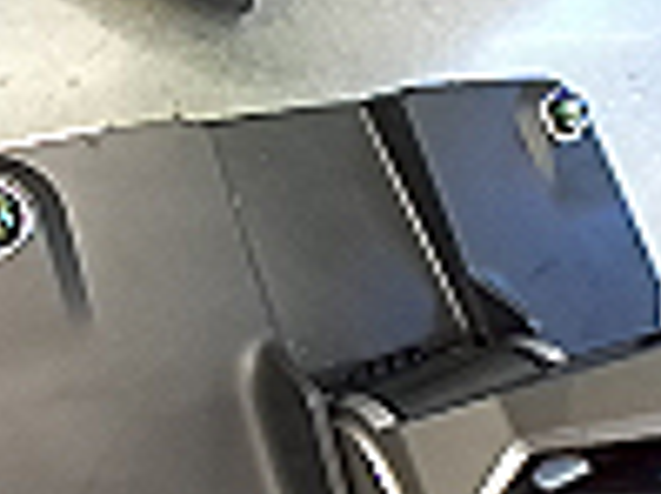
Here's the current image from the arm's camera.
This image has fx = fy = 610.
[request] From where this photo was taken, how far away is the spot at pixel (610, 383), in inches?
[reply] That's 11.0 in.
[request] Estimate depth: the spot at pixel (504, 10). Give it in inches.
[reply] 43.0 in.
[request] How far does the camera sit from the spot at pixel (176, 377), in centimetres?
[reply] Roughly 42.9 cm from the viewpoint.
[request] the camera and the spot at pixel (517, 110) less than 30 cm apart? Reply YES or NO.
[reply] NO.
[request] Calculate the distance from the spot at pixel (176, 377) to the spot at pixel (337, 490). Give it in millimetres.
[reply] 137 mm
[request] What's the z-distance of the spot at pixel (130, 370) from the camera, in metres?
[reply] Looks like 0.420 m.
